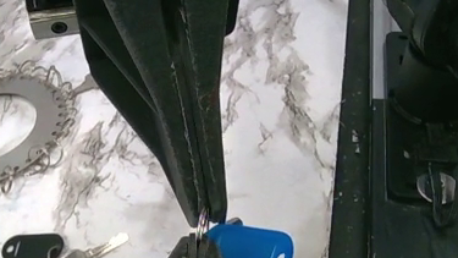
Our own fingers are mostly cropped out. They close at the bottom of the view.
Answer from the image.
Suppose you drive the end effector forward by 20 cm. Would you still come up short of the black tag @ (22, 247)? Write 1 for yes and 0 for no.
0

Suppose you drive the end effector forward by 1.8 cm. Would you still come up short of the blue key @ (255, 253)? Write 1 for yes and 0 for no.
0

How far left or right of the fingertips is the black tag @ (22, 247)?
13.8 cm to the left

Gripper aimed at the blue key @ (255, 253), within 1 cm? Write 1 for yes and 0 for no.
0

